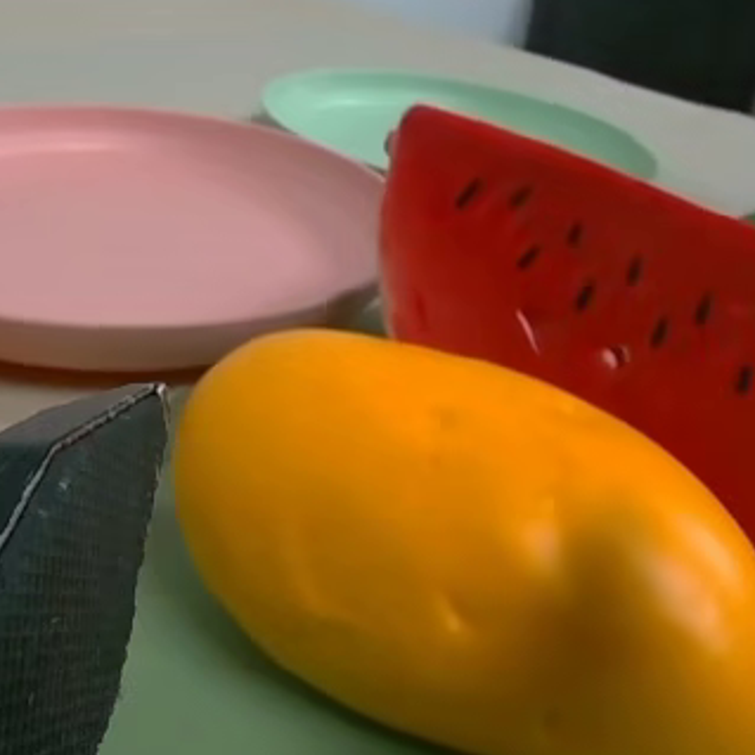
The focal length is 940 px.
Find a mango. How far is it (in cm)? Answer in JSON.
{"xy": [457, 547], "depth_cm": 13.0}
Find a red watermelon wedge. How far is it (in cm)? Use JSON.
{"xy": [531, 259], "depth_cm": 20.8}
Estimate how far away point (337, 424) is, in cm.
14.4
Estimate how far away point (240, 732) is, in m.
0.152
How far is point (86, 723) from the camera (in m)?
0.077
